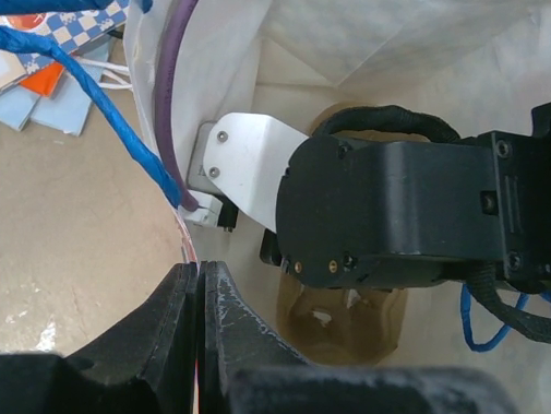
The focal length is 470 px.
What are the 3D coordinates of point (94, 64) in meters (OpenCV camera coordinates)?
(-0.153, -0.120, 0.378)

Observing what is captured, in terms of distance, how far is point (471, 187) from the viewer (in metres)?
0.152

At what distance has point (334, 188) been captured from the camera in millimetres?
160

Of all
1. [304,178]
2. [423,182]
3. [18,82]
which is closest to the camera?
[423,182]

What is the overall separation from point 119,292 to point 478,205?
304mm

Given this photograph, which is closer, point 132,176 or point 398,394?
point 398,394

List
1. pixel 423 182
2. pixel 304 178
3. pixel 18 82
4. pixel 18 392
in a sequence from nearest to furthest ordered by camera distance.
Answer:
1. pixel 18 392
2. pixel 423 182
3. pixel 304 178
4. pixel 18 82

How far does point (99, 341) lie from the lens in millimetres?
81

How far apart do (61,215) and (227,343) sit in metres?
0.335

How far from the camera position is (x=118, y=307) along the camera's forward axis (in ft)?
1.236

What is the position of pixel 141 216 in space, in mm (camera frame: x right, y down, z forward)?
(-115, 8, 390)

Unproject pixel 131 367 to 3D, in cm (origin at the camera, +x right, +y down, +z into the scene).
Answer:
(-2.2, 2.4, 6.9)

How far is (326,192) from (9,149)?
0.315 meters

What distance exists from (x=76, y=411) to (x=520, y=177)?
15.8 cm

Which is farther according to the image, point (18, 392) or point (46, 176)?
point (46, 176)

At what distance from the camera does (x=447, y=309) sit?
1.281 ft

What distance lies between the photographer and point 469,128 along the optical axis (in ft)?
1.068

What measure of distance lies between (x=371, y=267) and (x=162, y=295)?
0.069 meters

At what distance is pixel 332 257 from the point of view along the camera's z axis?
0.160 metres

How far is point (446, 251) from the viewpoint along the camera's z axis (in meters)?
0.143

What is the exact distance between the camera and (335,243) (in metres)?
0.158

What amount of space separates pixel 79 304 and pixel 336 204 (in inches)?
11.32

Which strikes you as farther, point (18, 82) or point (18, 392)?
point (18, 82)
